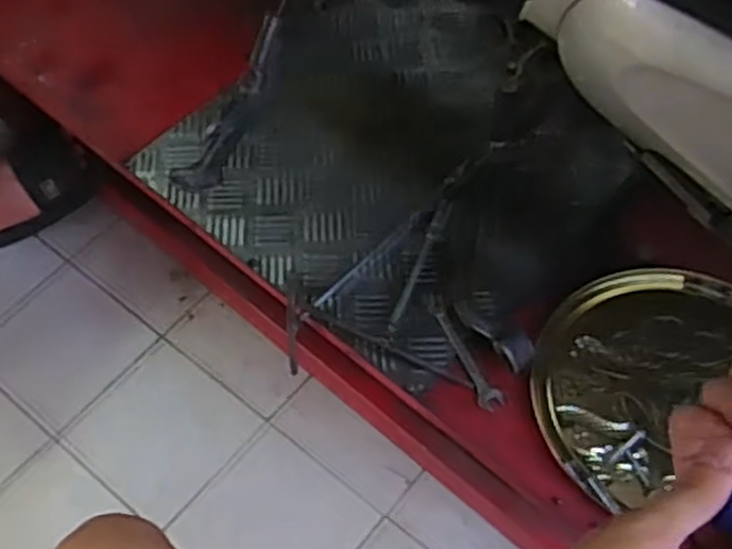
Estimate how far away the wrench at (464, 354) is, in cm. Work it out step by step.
Opposite edges: (432, 297), (496, 409)
Physical span parallel to the image plane ≈ 11.7 cm
Span in pixels = √((496 - 432)² + (409 - 297)²) = 129 px
Focal length ≈ 810 px
Distance from the camera = focal length · physical span / span in pixels = 810 · 11.7 / 129 = 73.5 cm
